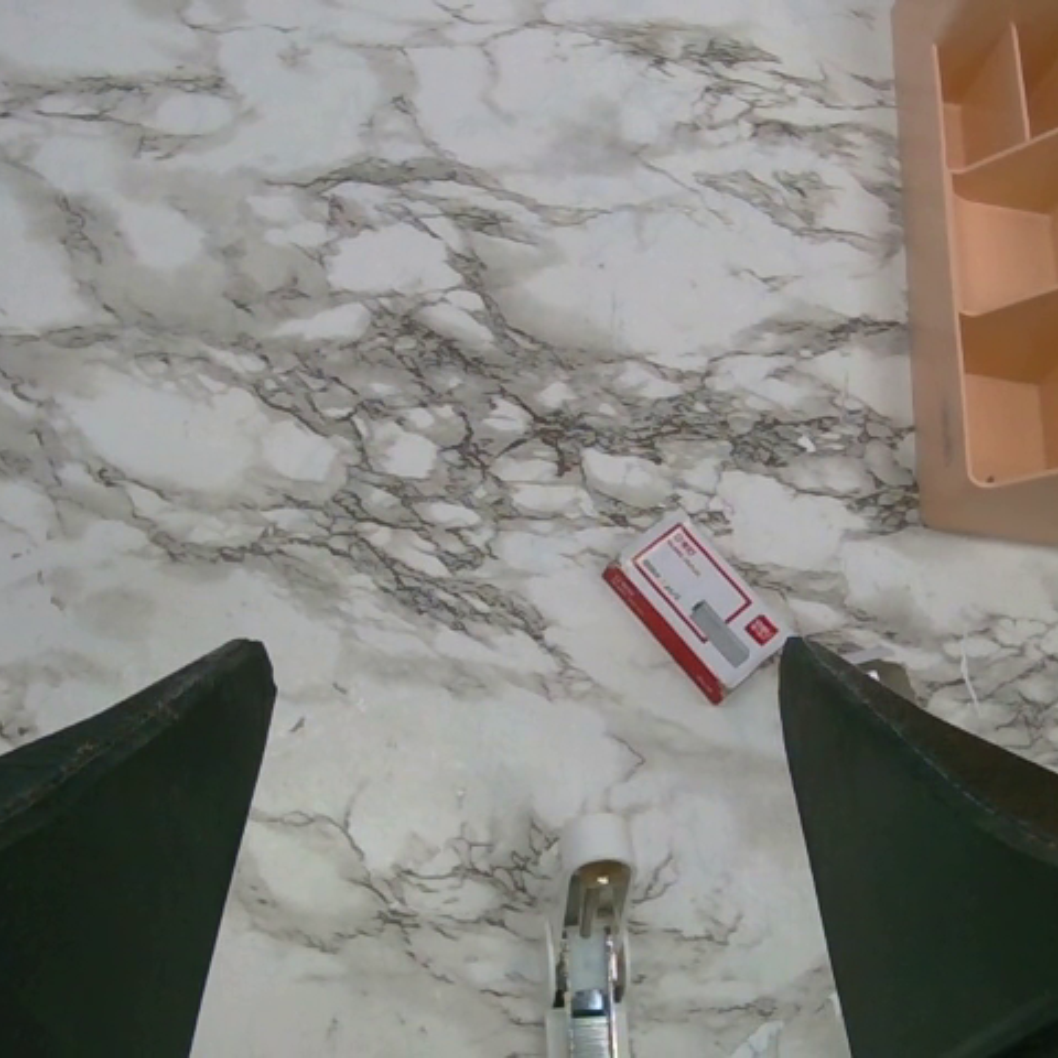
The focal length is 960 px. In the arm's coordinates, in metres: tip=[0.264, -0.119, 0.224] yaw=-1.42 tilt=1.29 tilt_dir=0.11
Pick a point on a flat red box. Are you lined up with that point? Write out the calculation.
Flat red box: pixel (699, 607)
Where the gripper would land, going straight down: (466, 833)
Offset right in the image ≈ 0.085 m
Offset up in the image ≈ 0.082 m
Image right, in the arm's axes = (cos(yaw), sin(yaw)) = (cos(-1.42), sin(-1.42)) = (0.150, -0.989)
Image up, in the arm's axes = (-sin(yaw), cos(yaw)) = (0.989, 0.150)
Move = offset right × image right + offset up × image up = 0.085 × (0.150, -0.989) + 0.082 × (0.989, 0.150) = (0.094, -0.072) m
New position = tip + move = (0.264, -0.119) + (0.094, -0.072) = (0.358, -0.191) m
Distance to move = √(0.094² + (-0.072)²) = 0.118 m
Lined up (within 0.02 m)? 0.118 ≥ 0.02, so no
